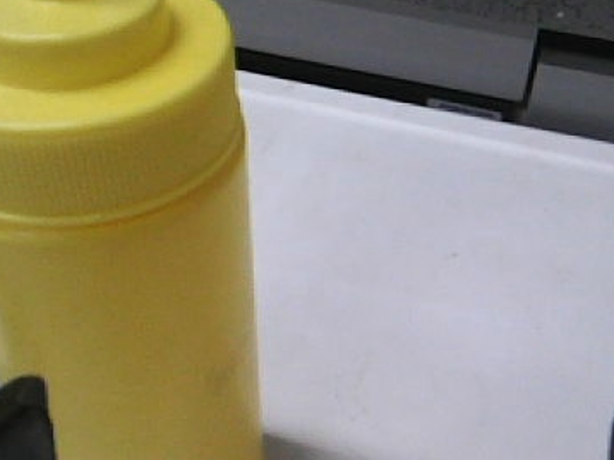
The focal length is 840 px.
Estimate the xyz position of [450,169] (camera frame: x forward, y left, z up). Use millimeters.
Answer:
(391, -67, 28)

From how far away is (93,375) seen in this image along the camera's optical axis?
0.570 feet

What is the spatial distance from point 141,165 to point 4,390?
0.157 ft

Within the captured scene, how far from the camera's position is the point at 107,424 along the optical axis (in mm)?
186

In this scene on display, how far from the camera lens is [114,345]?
169 millimetres

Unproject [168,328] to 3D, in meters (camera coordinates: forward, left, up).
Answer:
(0.172, 0.028, -0.020)

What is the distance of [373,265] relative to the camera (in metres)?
0.346

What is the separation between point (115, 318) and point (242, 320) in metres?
0.038

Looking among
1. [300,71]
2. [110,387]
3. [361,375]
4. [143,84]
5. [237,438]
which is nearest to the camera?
[143,84]

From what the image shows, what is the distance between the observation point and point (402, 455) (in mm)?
280

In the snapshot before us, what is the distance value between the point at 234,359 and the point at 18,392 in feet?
0.294

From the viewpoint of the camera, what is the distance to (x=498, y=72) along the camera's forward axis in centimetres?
41.6

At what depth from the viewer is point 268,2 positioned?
0.416 metres

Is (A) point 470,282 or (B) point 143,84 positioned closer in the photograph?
(B) point 143,84

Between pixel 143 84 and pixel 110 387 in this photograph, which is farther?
pixel 110 387

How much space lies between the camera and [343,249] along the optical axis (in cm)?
35.2

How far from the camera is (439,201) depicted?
37.4 cm

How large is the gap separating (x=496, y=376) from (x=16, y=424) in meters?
0.229

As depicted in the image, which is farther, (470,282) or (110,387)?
(470,282)

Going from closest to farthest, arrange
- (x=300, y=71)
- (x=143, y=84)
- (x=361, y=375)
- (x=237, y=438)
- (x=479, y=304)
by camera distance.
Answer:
(x=143, y=84) < (x=237, y=438) < (x=361, y=375) < (x=479, y=304) < (x=300, y=71)

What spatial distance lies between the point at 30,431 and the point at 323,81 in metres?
0.365

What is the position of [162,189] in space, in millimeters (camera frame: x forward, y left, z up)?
(149, 25, 7)
